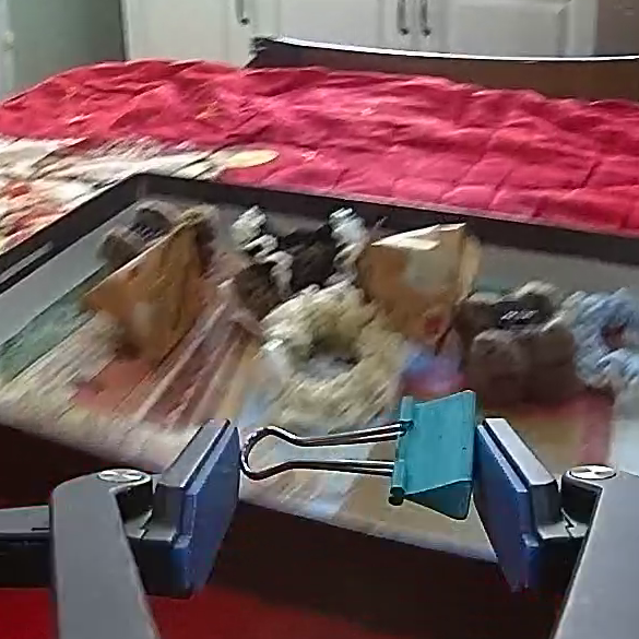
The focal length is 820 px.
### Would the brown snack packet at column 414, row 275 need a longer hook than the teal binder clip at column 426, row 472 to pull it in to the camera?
yes

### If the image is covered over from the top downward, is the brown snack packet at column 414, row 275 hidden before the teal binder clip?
yes

